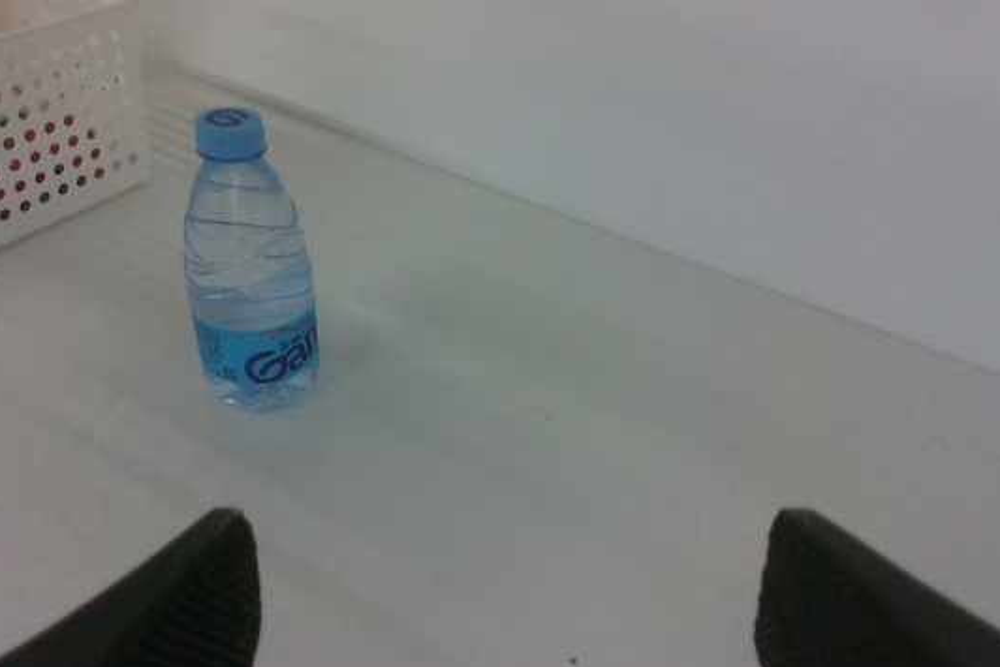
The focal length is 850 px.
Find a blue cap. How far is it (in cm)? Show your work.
Position in the image: (230, 128)
Edge pixels: (196, 134), (264, 134)
Span in pixels = 264 - 196 = 68 px
Actual span ~ 3.1 cm
Depth = focal length * actual span / span in pixels = 850 * 3.1 / 68 = 38.8 cm
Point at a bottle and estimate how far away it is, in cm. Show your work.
Position in the image: (250, 282)
Edge pixels: (226, 107), (267, 409)
Span in pixels = sqrt((267 - 226)**2 + (409 - 107)**2) = 305 px
Actual span ~ 16.5 cm
Depth = focal length * actual span / span in pixels = 850 * 16.5 / 305 = 46.0 cm
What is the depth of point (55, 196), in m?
0.609
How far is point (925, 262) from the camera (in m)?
0.554
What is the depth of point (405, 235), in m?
0.661
